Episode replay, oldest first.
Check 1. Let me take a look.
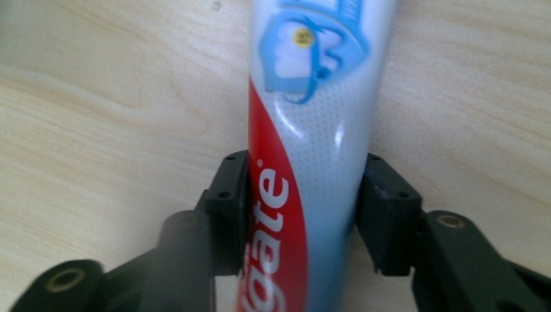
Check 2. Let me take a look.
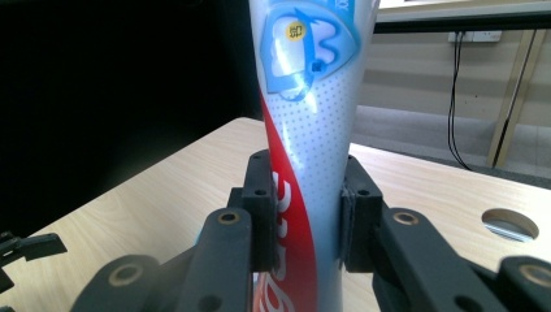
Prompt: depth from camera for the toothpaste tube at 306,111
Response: 3.1 in

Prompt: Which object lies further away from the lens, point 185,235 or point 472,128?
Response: Point 472,128

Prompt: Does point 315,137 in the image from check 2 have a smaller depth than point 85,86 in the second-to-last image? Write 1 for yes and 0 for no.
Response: 1

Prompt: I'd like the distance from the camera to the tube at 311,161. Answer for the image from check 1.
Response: 2.7 in

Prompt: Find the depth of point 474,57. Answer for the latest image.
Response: 43.9 in

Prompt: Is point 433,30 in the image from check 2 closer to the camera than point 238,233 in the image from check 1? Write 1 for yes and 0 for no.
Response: 0

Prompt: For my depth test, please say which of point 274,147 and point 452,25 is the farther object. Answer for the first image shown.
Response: Point 452,25

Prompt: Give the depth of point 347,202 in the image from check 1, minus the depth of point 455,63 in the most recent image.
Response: -42.5 in

